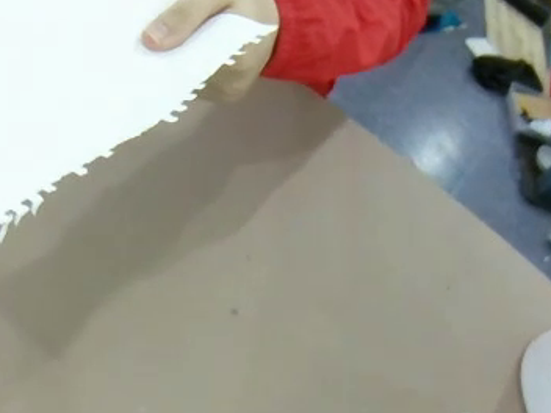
- closer to camera (the thin white paper sheet at 32,102 vs the spot at pixel 49,323): thin white paper sheet at 32,102
- the spot at pixel 470,388-to-spot at pixel 481,58 depth gap (millimetres): 1595
- the spot at pixel 489,205 or the spot at pixel 487,308 farther away: spot at pixel 489,205
- the spot at pixel 66,41 depth (from camera) (millimetres): 294
- est. distance the spot at pixel 49,323 to the thin white paper sheet at 32,102 (millimetres): 227
- distance the spot at pixel 481,58 to the spot at pixel 470,388 (millimetres): 1870
- the spot at pixel 489,205 → the spot at pixel 487,308 length (millimetres): 1349
- distance from camera to the spot at pixel 446,230 (millimetres): 565
